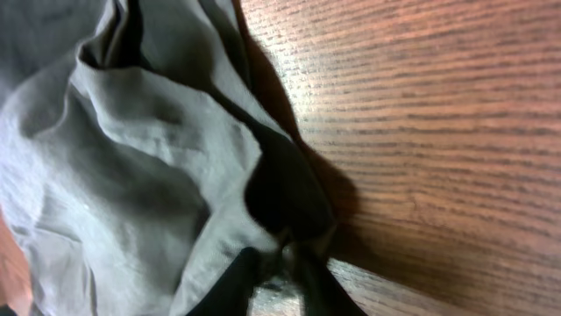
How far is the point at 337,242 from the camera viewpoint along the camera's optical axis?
0.098 meters

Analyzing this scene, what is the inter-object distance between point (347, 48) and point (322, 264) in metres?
0.061

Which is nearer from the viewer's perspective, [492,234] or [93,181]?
[492,234]

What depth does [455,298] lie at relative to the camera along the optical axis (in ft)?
0.260

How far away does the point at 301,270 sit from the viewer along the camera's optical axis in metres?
0.087

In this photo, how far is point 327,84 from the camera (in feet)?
0.284

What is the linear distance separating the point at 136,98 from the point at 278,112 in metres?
0.064

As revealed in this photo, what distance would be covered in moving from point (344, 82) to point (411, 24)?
0.022 metres

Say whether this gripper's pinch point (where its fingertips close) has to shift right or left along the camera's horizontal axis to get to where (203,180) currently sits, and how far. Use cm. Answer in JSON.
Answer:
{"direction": "left", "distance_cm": 3.1}

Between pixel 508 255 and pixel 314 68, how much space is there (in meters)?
0.071

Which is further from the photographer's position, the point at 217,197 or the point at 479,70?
the point at 217,197

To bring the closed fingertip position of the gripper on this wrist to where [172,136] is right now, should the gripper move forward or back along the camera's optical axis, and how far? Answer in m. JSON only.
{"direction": "forward", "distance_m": 0.024}

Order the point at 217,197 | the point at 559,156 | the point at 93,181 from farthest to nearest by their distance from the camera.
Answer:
the point at 93,181 → the point at 217,197 → the point at 559,156

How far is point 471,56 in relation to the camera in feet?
0.212

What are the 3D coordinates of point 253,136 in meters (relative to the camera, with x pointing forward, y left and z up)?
(0.100, 0.008, 0.007)

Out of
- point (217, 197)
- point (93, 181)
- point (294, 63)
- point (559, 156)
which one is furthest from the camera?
point (93, 181)

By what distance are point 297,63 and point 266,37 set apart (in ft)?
0.050

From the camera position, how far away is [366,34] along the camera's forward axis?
0.077m

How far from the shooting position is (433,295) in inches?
3.25

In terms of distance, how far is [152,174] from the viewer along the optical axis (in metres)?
0.133

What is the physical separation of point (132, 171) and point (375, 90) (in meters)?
0.117

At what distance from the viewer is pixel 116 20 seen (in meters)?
0.120

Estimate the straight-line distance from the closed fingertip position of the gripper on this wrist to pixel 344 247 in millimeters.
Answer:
23

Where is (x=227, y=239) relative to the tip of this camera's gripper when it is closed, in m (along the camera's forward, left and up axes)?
(0.009, 0.018, 0.005)

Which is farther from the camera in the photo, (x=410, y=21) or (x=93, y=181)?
(x=93, y=181)

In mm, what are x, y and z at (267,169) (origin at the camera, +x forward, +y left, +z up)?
(102, 4, -5)

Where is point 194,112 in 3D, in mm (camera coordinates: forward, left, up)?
(111, 33, 17)
